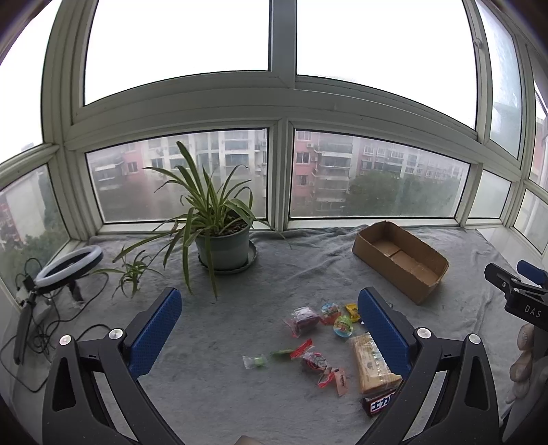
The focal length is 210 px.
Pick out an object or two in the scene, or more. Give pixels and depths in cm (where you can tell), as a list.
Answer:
- ring light (70,265)
- pinkish bag (303,317): 34.8 cm

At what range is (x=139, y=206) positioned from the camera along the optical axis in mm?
616

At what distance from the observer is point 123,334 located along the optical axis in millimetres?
63

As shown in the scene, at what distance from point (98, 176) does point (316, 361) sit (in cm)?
81.5

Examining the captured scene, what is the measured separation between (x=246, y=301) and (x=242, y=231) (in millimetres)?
147

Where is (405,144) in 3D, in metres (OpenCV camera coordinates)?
(0.443, -0.272, 0.548)

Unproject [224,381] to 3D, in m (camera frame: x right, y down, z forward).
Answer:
(-0.072, 0.246, 0.266)

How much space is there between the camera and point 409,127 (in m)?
0.460

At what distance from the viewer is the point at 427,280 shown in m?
0.440

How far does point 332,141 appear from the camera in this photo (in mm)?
552

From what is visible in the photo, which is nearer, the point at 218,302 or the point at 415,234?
the point at 218,302

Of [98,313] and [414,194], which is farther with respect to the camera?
[414,194]

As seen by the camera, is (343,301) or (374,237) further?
(374,237)

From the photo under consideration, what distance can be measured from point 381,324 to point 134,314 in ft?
1.507

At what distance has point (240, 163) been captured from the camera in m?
0.569

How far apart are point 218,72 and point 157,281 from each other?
531 millimetres

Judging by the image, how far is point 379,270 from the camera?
478 mm

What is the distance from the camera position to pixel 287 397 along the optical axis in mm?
244
